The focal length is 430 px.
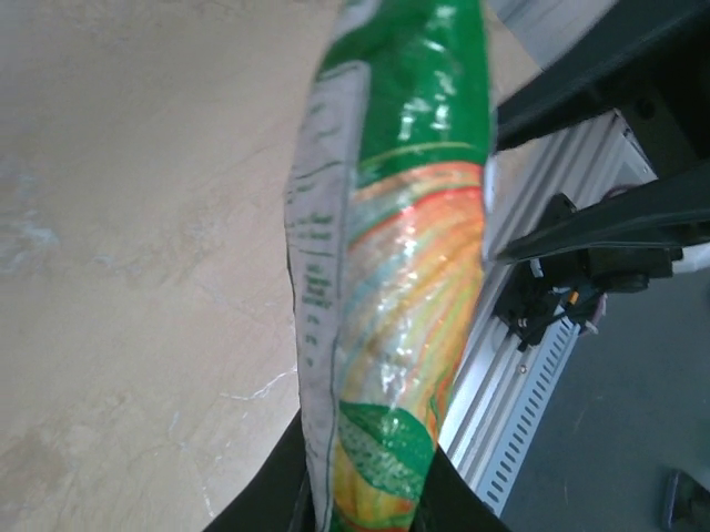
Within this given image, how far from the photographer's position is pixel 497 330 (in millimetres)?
478

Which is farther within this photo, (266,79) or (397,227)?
(266,79)

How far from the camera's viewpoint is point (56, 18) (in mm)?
340

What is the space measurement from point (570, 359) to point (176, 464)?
0.442 metres

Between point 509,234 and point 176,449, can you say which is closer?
point 176,449

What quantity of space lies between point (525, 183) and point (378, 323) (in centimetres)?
55.3

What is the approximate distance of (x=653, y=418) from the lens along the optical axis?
557 mm

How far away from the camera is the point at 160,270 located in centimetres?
34.0

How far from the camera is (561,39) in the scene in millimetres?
617

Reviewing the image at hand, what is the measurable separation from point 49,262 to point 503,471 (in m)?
0.455

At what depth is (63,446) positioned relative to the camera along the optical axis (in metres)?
0.293

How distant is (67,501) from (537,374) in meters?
0.452

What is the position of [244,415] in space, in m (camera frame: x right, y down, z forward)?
(-0.085, 0.123, 0.348)

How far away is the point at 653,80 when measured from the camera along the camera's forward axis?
0.134m

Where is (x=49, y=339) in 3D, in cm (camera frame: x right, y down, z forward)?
(-21.1, 5.4, 30.0)

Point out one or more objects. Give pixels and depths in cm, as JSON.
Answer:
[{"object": "packet", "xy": [389, 277], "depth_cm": 4.7}]

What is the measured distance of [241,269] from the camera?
367 millimetres

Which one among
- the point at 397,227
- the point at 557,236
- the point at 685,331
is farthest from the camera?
the point at 685,331
